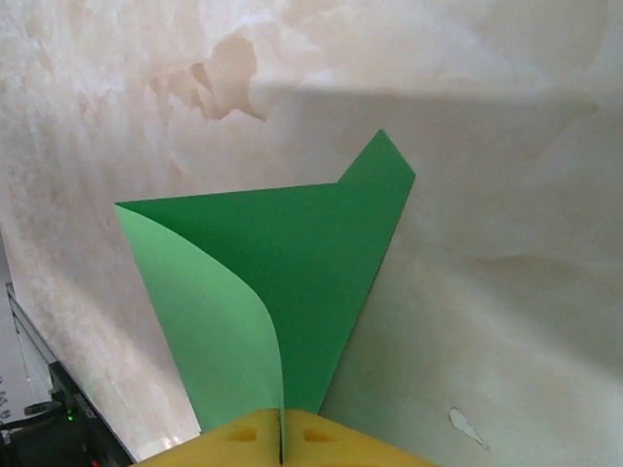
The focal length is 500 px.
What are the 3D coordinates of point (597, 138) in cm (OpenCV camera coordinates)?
(5.1, -1.7, 9.1)

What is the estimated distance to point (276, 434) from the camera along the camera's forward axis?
0.255ft

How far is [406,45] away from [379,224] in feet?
0.136

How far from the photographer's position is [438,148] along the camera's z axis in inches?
4.53

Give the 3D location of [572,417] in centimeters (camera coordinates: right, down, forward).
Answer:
(5.5, 3.9, 10.6)

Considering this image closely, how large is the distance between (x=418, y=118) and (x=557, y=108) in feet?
0.100

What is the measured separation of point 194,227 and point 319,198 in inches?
1.22

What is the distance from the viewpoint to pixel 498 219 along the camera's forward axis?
108mm

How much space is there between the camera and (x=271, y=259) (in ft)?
0.370

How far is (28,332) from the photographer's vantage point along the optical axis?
601 mm

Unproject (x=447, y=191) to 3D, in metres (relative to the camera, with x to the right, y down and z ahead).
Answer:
(0.031, -0.010, 0.116)

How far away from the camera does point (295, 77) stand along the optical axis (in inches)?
5.65

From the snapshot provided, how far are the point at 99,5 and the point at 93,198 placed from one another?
0.116 metres

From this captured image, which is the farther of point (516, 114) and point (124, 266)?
point (124, 266)

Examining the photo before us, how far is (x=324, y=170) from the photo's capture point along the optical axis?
144 millimetres

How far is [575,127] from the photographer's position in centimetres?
9.4

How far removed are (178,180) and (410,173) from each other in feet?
0.393

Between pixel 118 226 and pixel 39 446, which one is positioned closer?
pixel 118 226

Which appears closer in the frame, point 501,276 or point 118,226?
point 501,276

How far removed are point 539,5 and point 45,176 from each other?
1.212 ft

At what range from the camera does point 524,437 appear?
0.378ft

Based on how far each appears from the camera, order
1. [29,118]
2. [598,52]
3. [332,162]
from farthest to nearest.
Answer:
[29,118] > [332,162] > [598,52]

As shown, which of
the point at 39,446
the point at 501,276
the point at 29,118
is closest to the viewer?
the point at 501,276
